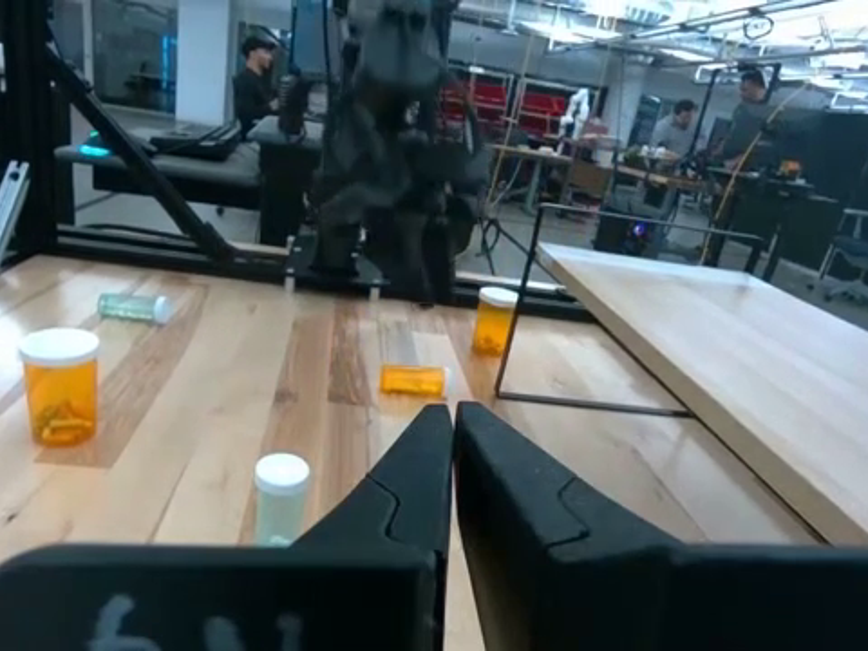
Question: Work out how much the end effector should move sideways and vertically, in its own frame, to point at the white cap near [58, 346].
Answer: Left: 0.224 m, down: 0.082 m

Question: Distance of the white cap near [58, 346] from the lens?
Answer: About 0.362 m

